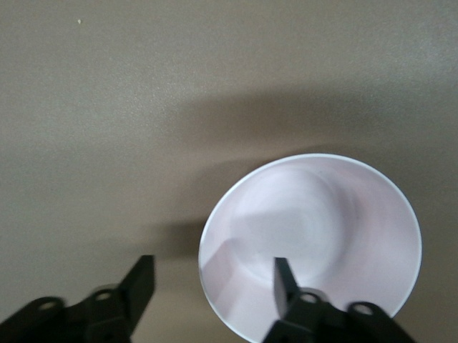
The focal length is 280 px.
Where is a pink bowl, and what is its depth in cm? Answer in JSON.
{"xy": [315, 229], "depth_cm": 18.7}
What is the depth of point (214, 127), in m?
0.18
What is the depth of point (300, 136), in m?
0.18
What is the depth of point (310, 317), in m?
0.10
